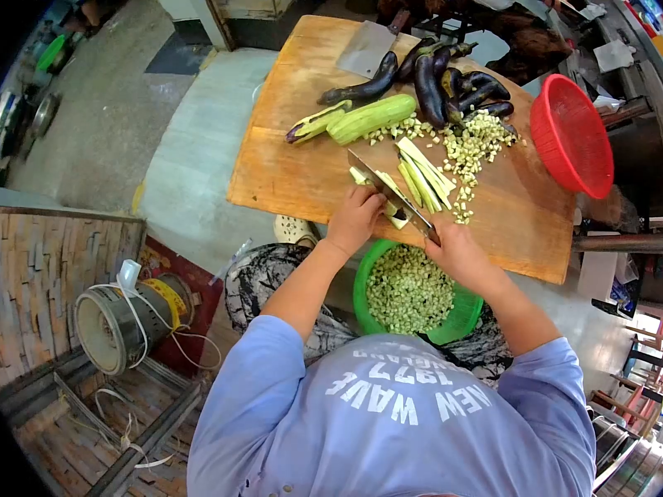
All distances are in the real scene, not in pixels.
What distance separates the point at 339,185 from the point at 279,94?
0.238m

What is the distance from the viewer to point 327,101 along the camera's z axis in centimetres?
43.8

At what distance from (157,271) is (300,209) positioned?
0.695 meters

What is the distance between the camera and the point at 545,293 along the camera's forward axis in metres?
0.845

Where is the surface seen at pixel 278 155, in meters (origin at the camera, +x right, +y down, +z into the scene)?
(-0.104, -0.178, 0.460)

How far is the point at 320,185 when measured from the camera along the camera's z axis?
0.466 meters

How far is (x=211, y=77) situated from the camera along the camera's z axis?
0.794m

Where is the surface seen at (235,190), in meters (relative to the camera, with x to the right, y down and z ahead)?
(-0.187, -0.112, 0.461)

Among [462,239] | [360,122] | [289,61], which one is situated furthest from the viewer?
[289,61]

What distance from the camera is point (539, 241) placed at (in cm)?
48.5

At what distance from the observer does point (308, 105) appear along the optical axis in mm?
462

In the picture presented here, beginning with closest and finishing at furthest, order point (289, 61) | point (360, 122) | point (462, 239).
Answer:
point (462, 239) → point (360, 122) → point (289, 61)

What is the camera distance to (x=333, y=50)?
0.452 meters

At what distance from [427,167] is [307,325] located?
36.2cm

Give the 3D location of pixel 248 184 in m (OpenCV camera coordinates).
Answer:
(-0.161, -0.124, 0.464)

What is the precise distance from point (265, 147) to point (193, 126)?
62.8 cm

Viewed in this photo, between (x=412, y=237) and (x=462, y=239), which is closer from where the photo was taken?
(x=462, y=239)

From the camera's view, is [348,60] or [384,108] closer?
[384,108]

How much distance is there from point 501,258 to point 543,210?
199 millimetres

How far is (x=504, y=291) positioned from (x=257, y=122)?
20.33 inches

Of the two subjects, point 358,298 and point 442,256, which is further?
point 358,298

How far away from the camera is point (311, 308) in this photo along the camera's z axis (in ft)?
1.249

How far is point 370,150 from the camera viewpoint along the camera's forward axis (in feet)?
1.521
